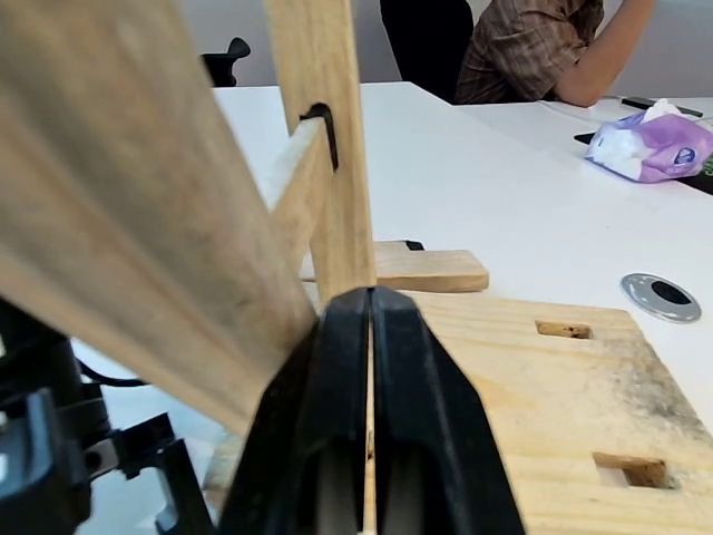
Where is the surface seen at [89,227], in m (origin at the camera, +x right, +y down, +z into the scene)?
(-0.041, -0.009, 0.051)

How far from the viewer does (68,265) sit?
51mm

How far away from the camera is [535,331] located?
8.07 inches

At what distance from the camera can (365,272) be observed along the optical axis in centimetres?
14.9

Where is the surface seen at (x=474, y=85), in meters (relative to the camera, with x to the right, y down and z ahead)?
(0.322, -0.564, 0.962)

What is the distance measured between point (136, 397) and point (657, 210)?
1.812 feet

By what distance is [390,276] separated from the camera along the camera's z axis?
10.06 inches

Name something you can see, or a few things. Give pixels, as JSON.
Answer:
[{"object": "slotted seat board", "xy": [525, 378]}]

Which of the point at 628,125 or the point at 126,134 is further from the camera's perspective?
the point at 628,125

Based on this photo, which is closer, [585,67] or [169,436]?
[169,436]

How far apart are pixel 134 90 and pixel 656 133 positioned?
2.017ft

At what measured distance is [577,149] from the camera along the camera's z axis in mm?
554

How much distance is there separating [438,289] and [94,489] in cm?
23.1

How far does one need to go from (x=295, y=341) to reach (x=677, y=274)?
0.379 meters

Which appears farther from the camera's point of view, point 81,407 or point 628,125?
point 628,125

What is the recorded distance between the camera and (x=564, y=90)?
2.542 feet

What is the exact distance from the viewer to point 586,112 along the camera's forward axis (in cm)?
75.4

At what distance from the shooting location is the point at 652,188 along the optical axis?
452 mm
